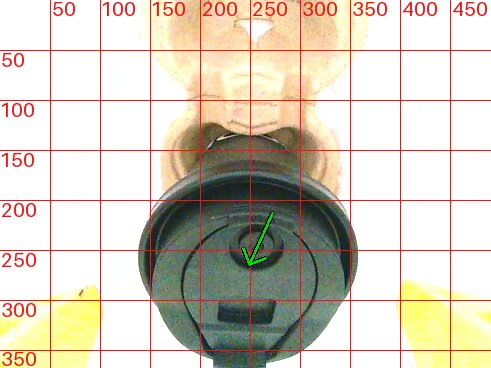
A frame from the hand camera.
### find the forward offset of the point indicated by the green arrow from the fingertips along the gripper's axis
~1.1 cm

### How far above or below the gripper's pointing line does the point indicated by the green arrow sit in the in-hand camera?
Up 0.4 cm

